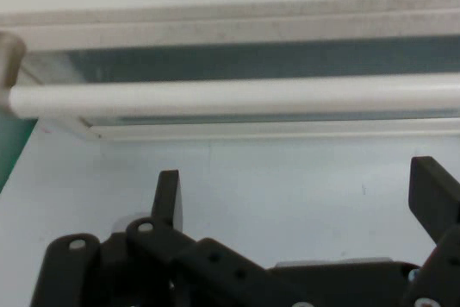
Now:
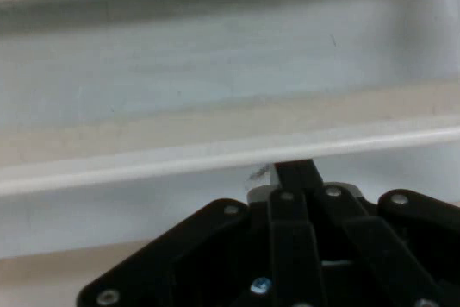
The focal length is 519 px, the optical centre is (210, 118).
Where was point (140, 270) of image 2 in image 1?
on the gripper
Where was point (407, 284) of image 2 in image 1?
on the gripper
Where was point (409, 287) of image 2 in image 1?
on the gripper
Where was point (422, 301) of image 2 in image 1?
on the gripper
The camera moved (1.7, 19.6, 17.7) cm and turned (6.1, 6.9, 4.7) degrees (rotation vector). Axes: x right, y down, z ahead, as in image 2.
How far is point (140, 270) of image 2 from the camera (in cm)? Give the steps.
In image 1: it moves with the camera, so can't triangulate
Depth ≈ 11.7 cm
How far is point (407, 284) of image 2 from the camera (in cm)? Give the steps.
In image 1: it moves with the camera, so can't triangulate
Depth ≈ 10.0 cm
